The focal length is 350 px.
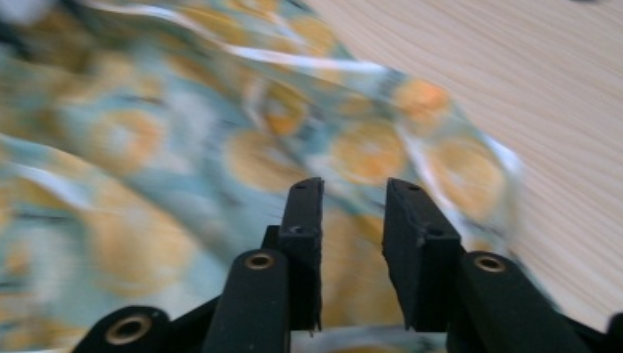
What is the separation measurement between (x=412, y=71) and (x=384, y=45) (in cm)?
3.6

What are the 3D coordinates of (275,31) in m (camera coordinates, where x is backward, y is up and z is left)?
(-0.282, 0.117, 0.029)

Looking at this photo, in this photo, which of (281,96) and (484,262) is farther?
(281,96)

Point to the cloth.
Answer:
(221, 149)

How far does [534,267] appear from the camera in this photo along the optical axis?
193mm

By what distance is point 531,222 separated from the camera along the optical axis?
205mm

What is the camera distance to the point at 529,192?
214mm

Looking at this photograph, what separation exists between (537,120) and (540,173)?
0.043 m

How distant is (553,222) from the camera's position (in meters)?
0.204

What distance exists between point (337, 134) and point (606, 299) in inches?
6.97

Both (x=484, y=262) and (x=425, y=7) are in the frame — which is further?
(x=425, y=7)

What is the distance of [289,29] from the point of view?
0.928ft

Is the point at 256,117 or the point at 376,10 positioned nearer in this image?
the point at 256,117

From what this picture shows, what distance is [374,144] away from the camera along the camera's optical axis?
0.225 m

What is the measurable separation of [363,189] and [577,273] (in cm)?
12.8

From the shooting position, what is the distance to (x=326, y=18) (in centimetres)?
30.8

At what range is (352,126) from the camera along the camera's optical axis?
9.11 inches

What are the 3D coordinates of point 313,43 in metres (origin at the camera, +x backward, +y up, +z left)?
(-0.275, 0.105, -0.002)
